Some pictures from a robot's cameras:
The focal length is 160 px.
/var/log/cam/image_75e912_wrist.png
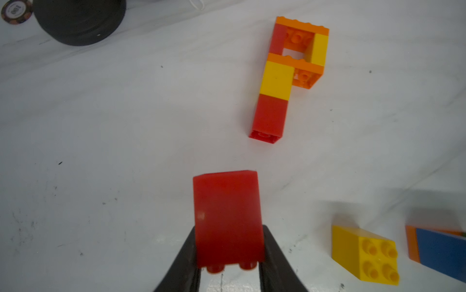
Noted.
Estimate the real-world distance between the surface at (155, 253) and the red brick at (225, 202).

14.4 cm

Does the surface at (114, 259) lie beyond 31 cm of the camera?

No

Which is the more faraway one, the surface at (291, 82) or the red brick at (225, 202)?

The surface at (291, 82)

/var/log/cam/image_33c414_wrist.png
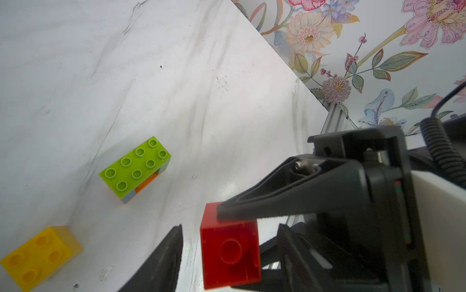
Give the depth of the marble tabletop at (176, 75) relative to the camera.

31.1 cm

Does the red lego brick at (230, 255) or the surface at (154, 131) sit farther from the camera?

The surface at (154, 131)

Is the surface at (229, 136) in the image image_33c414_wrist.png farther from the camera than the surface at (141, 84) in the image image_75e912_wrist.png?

Yes

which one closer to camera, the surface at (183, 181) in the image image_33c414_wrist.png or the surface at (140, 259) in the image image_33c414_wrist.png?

The surface at (140, 259) in the image image_33c414_wrist.png

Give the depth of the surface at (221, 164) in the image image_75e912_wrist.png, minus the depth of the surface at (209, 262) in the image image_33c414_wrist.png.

10.5 cm

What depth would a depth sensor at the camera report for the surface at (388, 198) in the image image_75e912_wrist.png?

18.4 cm

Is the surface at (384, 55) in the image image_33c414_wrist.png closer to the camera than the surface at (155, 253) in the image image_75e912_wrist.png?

No

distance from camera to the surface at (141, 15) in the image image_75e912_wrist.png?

22.7 cm

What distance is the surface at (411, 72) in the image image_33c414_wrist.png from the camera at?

42.4 cm

